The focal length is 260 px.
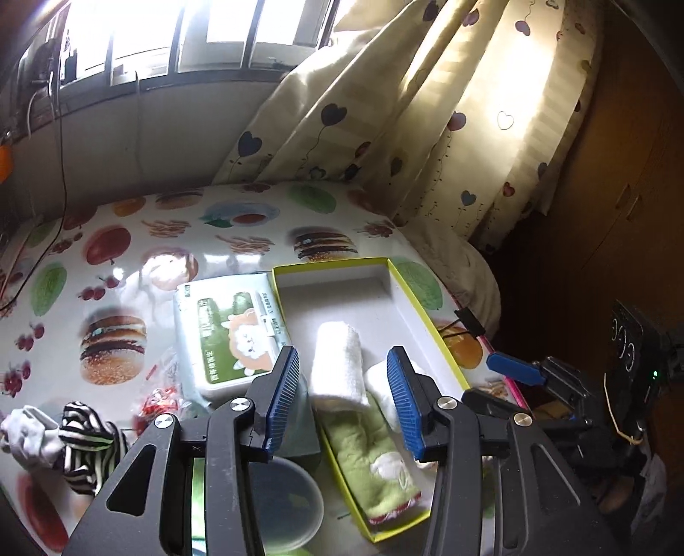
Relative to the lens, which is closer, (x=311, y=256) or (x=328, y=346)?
(x=328, y=346)

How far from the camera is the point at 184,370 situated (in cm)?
16.3

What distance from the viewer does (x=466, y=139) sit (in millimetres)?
568

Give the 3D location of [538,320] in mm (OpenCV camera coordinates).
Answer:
(720, 122, 750)

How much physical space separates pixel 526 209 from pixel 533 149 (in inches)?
8.76

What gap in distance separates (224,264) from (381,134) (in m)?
0.392

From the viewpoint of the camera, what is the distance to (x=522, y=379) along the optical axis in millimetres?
184

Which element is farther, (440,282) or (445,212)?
(445,212)

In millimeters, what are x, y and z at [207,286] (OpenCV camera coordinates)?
(-116, -1, 211)

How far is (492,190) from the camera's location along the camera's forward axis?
0.653 m

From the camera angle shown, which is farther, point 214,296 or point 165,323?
point 165,323

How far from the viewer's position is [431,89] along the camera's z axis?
41.9 centimetres

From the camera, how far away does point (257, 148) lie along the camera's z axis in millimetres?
416

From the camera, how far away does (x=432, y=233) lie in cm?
67.5

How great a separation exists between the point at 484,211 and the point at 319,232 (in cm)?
60.5

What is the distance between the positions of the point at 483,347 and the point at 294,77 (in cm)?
53.2

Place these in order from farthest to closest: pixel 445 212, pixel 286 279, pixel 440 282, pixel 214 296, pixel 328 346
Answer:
pixel 445 212 → pixel 440 282 → pixel 286 279 → pixel 328 346 → pixel 214 296

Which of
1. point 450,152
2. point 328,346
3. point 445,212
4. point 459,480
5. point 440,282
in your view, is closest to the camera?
point 459,480

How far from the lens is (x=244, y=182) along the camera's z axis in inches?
18.01

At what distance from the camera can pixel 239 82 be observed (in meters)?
0.343

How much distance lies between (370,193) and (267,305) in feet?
1.644

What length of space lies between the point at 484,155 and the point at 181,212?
0.729 meters

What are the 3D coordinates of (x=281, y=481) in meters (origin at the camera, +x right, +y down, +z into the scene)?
(-0.036, 0.120, 0.126)
